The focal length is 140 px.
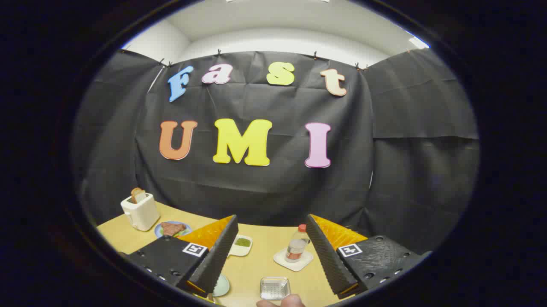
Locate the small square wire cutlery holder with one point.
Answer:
(274, 288)

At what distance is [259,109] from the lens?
852 millimetres

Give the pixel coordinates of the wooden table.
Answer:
(256, 273)

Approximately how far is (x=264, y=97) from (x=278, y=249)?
1012 mm

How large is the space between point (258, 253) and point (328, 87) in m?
1.280

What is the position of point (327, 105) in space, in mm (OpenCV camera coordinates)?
(364, -431, 899)

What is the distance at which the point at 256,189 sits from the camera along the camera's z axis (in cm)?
82.9

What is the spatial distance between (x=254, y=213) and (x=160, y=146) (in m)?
0.901

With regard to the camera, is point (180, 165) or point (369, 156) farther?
point (369, 156)

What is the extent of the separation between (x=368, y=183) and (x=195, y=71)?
1809 mm

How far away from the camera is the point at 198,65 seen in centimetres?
81.0

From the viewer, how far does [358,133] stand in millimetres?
897

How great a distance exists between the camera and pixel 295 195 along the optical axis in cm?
84.6

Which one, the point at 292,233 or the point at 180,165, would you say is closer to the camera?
the point at 292,233

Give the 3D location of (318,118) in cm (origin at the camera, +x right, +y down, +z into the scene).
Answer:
(27.9, -29.5, 88.3)

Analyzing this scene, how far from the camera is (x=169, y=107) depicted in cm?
77.3

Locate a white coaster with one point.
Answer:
(293, 260)

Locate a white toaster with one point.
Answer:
(140, 211)

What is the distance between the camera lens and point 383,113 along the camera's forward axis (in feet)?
2.644

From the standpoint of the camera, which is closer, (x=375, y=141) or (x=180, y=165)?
(x=180, y=165)

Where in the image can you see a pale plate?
(223, 285)

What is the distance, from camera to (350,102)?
89.9cm
